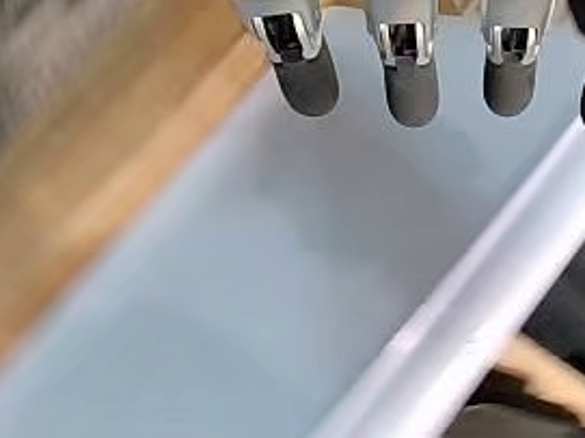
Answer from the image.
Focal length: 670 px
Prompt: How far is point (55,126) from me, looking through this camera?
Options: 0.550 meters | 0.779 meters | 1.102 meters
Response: 0.550 meters

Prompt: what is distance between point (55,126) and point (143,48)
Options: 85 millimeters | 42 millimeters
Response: 85 millimeters

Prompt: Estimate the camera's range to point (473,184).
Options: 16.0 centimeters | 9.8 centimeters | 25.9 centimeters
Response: 25.9 centimeters

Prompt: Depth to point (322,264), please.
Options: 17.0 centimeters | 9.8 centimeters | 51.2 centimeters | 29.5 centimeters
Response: 29.5 centimeters

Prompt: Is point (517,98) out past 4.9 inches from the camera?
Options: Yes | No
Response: Yes

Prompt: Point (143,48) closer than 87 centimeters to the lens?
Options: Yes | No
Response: Yes

